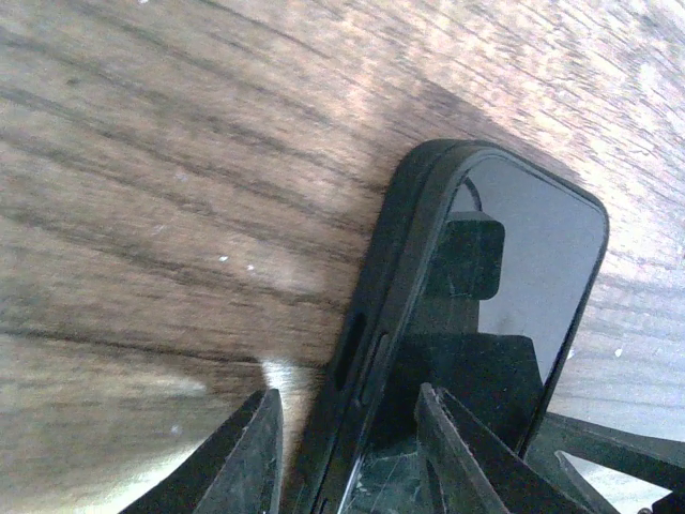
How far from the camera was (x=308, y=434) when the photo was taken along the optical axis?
10.4cm

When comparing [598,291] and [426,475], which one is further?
[598,291]

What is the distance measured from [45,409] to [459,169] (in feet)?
0.299

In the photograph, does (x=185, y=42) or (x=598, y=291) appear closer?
(x=185, y=42)

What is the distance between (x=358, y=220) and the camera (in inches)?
3.75

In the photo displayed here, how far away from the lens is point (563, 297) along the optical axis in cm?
11.6

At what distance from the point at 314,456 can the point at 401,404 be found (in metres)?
0.026

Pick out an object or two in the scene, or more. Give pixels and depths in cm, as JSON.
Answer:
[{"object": "screen", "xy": [514, 246], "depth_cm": 9.9}]

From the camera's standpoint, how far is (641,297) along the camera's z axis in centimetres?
16.4

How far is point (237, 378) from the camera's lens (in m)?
0.093

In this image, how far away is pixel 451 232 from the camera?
3.45 inches

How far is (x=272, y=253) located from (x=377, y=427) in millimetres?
44

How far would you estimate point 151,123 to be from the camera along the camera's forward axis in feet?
0.234

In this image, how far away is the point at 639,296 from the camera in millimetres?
163

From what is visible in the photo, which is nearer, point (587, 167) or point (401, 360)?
point (401, 360)

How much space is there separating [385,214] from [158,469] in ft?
0.245

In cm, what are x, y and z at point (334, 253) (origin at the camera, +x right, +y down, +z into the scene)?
(-0.3, -0.2, 9.5)

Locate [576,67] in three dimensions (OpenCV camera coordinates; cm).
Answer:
(6.2, -5.2, 11.3)
